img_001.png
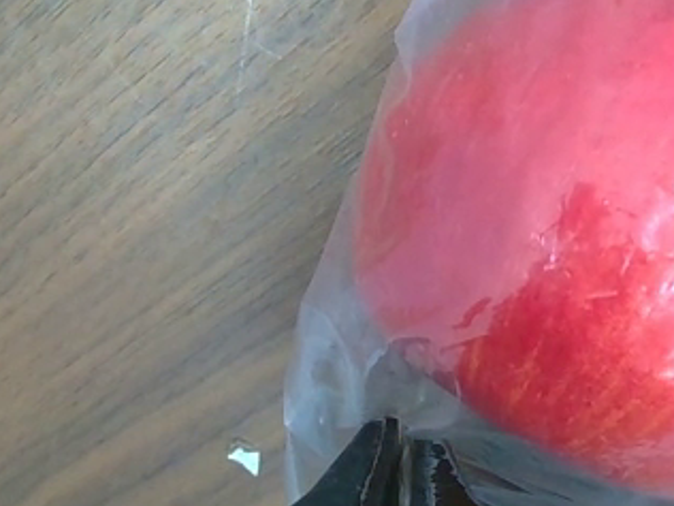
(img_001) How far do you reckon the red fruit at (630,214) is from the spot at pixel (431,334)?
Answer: Around 30mm.
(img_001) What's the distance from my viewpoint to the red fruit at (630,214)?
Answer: It's roughly 97mm from the lens.
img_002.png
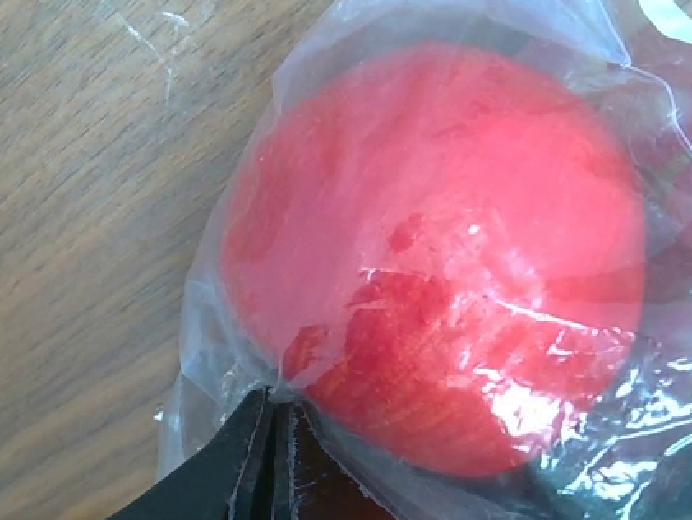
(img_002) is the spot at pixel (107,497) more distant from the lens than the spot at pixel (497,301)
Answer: yes
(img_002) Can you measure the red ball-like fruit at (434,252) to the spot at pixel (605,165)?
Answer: approx 35mm
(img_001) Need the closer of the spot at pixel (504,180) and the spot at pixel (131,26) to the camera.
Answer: That's the spot at pixel (504,180).
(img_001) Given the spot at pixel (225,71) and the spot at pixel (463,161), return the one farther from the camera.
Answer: It's the spot at pixel (225,71).
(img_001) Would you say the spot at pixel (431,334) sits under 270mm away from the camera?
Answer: yes
